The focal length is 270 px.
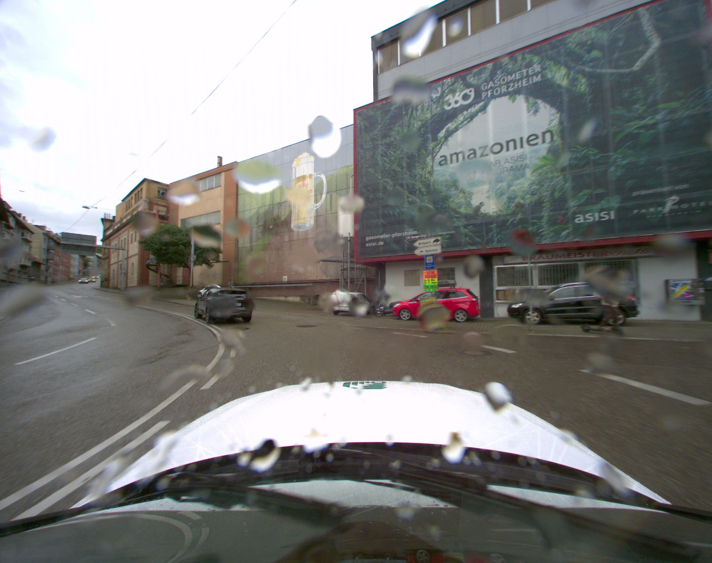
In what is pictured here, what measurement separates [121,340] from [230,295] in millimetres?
3778

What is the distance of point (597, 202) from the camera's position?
457 inches

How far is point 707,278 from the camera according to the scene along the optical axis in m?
10.7

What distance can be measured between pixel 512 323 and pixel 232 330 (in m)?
11.4

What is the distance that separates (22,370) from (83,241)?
49.3 meters

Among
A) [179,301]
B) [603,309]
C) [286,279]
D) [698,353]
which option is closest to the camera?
[698,353]

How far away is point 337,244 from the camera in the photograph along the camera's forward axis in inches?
1084

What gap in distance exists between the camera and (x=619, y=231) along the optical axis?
11.2m

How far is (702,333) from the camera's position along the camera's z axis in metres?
8.14

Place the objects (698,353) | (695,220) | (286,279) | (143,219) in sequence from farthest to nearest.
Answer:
(143,219) > (286,279) > (695,220) > (698,353)

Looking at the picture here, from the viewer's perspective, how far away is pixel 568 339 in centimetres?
758

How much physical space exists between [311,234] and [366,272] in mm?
7990

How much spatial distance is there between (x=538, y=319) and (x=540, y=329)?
1933 millimetres

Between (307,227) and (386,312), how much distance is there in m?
17.0

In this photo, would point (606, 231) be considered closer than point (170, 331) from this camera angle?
No

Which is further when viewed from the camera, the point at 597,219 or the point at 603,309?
the point at 597,219

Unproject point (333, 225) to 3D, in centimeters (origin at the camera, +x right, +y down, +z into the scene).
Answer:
(-289, -558, 2792)

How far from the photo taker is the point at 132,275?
3998 centimetres

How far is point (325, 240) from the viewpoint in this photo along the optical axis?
28234 millimetres

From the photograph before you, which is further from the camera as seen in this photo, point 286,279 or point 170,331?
point 286,279

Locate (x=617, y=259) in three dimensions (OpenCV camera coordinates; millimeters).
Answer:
(11686, -941, 12136)

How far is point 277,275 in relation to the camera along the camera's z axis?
31.0 meters

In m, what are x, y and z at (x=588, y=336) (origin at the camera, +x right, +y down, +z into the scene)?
(7.14, 1.73, 8.35)
